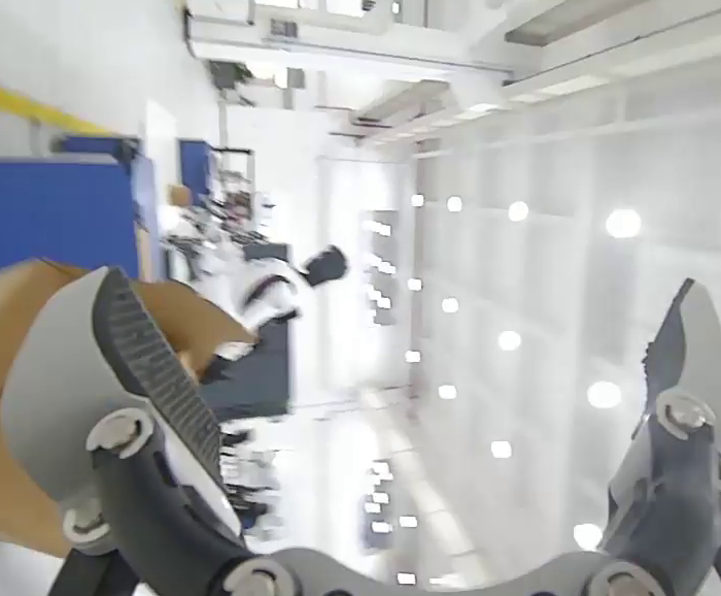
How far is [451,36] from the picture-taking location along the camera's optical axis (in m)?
6.43

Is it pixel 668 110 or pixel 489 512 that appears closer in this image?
pixel 668 110

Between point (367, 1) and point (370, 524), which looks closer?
point (367, 1)

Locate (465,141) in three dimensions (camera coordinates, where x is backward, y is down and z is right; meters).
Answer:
(-7.458, -2.435, 1.617)

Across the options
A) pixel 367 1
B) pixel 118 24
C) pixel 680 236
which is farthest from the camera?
pixel 367 1

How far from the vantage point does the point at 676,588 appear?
5.7cm

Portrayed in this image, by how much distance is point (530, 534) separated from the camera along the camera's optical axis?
21.698ft

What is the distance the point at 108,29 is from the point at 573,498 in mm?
6724

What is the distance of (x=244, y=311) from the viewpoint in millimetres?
2402

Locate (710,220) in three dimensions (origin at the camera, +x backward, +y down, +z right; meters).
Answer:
(-4.347, -0.762, 3.447)

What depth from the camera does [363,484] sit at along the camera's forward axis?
24.190ft

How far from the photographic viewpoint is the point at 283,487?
707.2cm

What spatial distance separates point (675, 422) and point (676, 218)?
5699mm

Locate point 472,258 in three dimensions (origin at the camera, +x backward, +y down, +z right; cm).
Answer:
(-743.1, -60.3, 171.2)

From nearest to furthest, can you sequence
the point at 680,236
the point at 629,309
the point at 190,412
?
the point at 190,412 < the point at 680,236 < the point at 629,309

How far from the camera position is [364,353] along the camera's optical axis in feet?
25.78

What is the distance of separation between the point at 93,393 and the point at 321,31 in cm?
700.0

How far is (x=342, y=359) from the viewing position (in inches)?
304.84

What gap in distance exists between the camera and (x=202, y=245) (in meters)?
2.22

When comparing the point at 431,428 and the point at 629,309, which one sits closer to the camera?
the point at 629,309

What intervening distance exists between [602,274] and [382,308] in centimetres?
347.9

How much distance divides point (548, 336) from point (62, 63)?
555.0 cm

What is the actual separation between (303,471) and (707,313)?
24.593 feet
